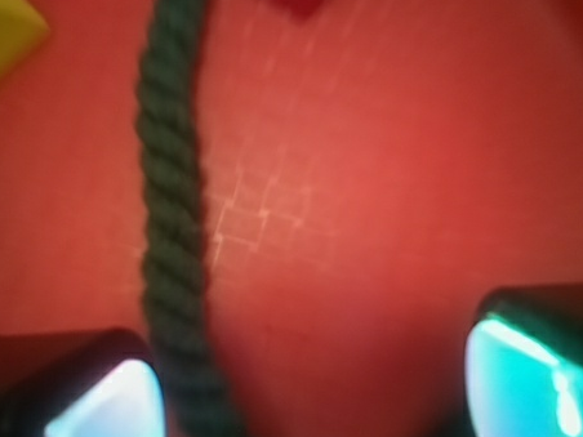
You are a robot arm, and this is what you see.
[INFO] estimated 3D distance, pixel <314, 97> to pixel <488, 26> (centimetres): 6
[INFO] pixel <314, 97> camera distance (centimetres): 11
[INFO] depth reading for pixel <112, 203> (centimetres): 10
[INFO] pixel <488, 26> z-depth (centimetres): 11
